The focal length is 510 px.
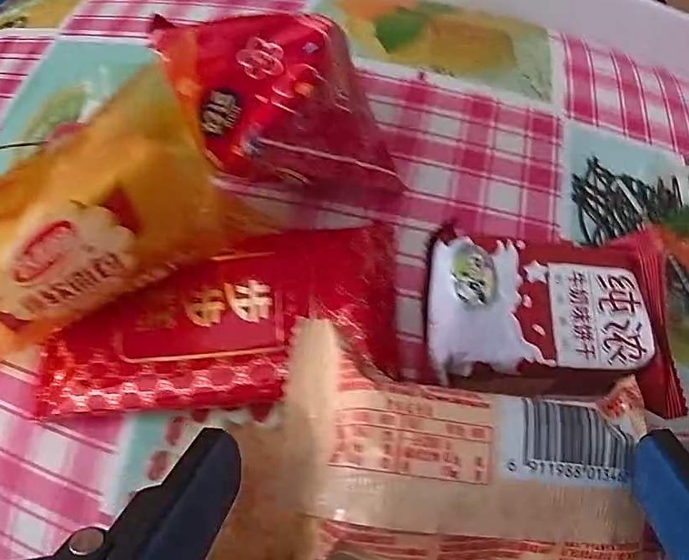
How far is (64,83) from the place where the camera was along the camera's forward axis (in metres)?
0.20

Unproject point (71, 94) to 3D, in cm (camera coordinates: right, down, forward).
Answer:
(-12.7, -8.2, 19.8)

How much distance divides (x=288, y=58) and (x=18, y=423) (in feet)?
0.46

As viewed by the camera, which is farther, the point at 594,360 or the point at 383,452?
the point at 594,360

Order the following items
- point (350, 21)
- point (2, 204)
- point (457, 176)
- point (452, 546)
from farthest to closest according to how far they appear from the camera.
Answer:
point (350, 21) → point (457, 176) → point (2, 204) → point (452, 546)

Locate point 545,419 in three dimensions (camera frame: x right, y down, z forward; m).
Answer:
(0.044, 0.031, 0.105)

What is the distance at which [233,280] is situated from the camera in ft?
0.50

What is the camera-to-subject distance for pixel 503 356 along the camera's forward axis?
127 mm

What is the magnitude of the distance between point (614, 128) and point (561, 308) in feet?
0.36

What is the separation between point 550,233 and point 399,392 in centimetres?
10.0

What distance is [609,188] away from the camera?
0.18 m

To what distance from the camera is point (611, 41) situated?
0.24 m

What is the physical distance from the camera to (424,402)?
4.14 inches

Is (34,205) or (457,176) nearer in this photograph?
(34,205)

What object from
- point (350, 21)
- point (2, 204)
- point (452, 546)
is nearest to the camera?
point (452, 546)

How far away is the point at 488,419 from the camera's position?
4.08 inches

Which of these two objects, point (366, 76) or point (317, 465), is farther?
point (366, 76)

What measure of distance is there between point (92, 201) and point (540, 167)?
15.6 centimetres

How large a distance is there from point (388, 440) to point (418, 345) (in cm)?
5.7

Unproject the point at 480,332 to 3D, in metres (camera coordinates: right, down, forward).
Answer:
(0.035, 0.014, 0.130)

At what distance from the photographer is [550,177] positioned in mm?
183

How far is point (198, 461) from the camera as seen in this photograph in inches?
3.85

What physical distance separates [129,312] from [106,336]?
0.01m
